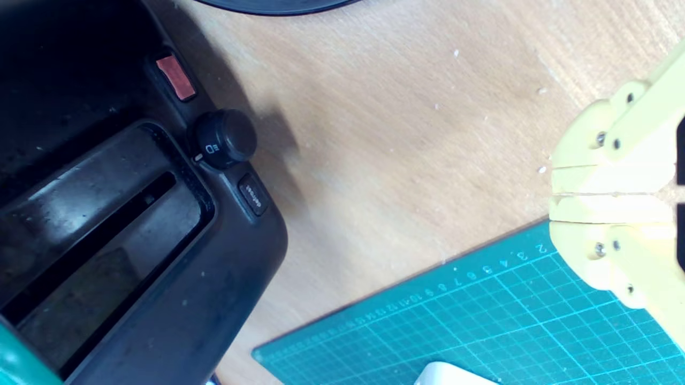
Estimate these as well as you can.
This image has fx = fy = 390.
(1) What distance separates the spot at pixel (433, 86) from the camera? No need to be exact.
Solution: 25cm
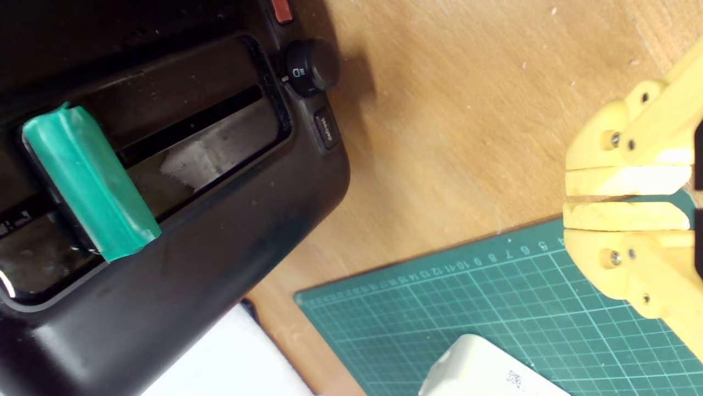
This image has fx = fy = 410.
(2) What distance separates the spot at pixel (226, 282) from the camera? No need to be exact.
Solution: 24cm
